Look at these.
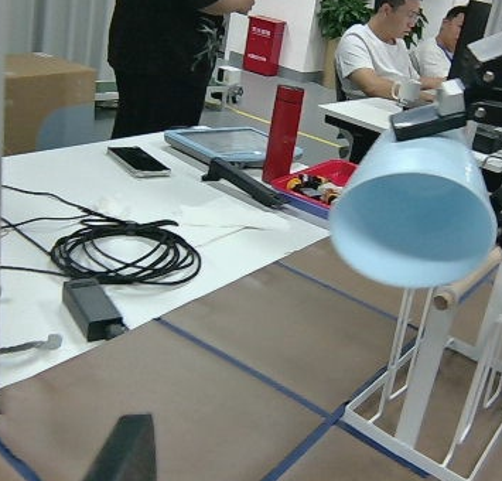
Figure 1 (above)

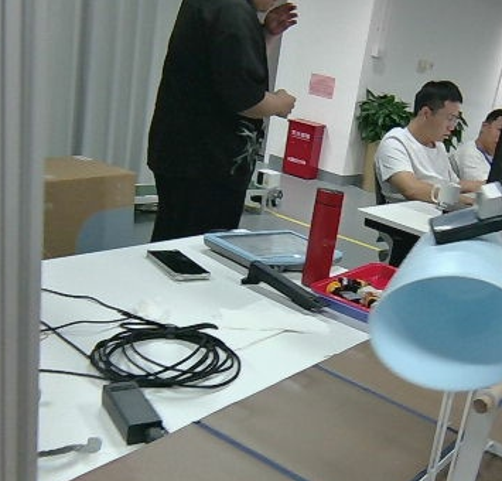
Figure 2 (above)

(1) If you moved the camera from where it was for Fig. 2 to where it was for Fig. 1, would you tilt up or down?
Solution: down
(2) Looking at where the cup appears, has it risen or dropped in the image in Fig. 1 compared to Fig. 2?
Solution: risen
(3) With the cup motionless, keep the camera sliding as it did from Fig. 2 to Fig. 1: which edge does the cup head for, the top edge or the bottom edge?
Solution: the top edge
